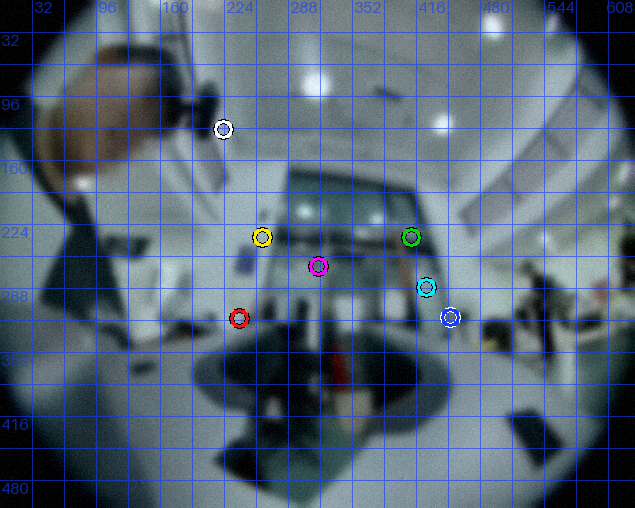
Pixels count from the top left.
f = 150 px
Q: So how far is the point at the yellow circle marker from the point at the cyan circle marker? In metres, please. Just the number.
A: 3.2
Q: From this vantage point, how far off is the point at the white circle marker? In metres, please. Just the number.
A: 2.1
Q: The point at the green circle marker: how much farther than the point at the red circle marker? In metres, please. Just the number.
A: 1.5
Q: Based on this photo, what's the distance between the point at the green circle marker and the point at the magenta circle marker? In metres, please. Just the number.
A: 2.4
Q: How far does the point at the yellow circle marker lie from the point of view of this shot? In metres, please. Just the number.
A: 2.2
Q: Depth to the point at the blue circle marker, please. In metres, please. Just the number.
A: 2.2
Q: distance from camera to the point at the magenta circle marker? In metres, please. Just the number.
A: 2.5
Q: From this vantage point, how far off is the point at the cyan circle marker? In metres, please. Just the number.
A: 2.6
